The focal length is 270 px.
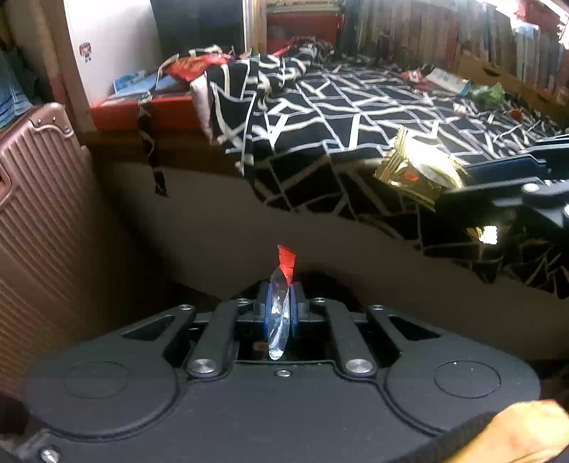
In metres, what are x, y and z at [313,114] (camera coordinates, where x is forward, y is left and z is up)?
(0.350, -0.043, 0.154)

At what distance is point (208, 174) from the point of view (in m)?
0.394

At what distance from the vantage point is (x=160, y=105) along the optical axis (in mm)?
325

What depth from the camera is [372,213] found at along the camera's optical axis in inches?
12.92

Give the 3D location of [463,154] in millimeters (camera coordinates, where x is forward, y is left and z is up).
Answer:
(292, -247, 95)

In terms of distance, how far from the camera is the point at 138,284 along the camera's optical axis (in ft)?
1.879

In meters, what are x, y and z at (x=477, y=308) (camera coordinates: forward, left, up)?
(0.376, -0.359, -0.155)

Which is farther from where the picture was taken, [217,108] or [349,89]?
[349,89]

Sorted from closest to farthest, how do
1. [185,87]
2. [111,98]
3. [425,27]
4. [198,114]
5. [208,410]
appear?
[208,410] < [198,114] < [185,87] < [111,98] < [425,27]

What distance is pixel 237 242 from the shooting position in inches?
20.72

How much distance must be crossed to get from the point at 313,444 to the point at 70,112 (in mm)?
624

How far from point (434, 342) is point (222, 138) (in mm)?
314

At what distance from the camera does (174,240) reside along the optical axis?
0.607m

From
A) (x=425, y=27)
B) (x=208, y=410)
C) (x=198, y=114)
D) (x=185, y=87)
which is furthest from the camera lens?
(x=425, y=27)

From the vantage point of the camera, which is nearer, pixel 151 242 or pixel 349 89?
pixel 349 89

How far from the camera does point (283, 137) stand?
313mm

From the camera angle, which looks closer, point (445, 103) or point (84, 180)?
point (84, 180)

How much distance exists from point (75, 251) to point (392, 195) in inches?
20.47

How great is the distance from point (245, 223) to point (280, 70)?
287 mm

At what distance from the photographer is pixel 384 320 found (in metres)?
0.082

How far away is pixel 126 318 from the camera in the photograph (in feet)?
1.755

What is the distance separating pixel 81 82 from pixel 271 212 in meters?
0.440

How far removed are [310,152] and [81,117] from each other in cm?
47.3
